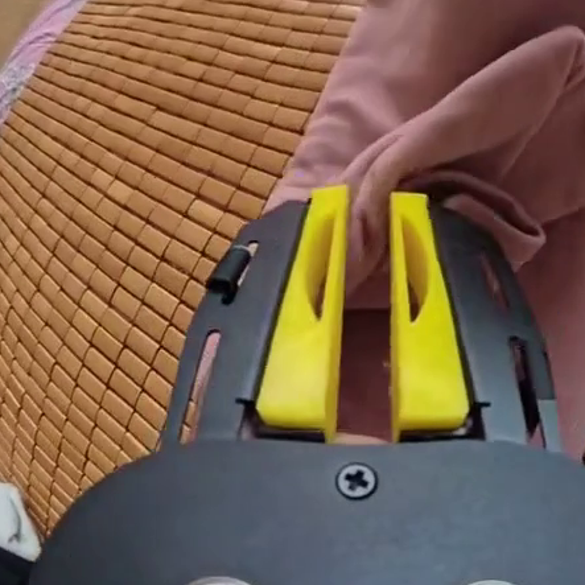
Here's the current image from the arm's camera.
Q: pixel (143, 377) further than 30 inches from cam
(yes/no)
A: No.
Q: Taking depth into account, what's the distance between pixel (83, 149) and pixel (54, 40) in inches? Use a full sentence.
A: The segment joining pixel (83, 149) and pixel (54, 40) has a length of 11.9 inches.
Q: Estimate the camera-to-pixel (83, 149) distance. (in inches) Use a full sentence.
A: The estimated depth of pixel (83, 149) from the camera is 15.9 inches.
